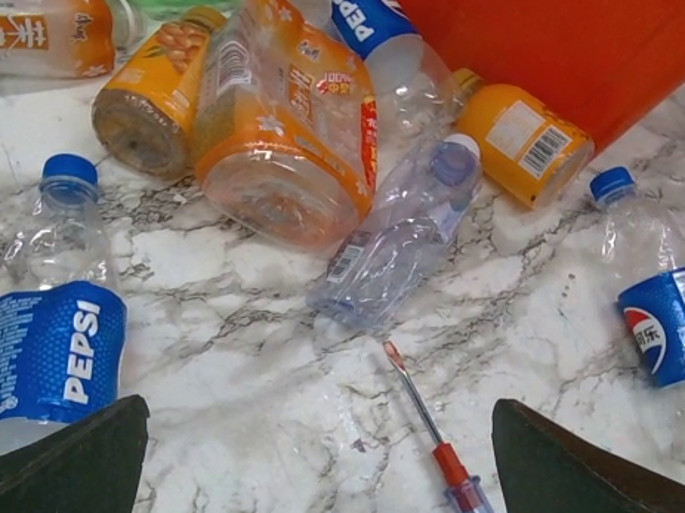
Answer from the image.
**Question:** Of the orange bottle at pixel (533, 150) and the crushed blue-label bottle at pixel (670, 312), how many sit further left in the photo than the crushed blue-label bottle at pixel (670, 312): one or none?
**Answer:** one

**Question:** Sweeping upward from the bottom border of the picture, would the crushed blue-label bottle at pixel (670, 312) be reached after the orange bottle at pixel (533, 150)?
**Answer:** no

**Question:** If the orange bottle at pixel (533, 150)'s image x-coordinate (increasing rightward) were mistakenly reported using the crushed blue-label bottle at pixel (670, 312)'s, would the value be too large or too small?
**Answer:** too large

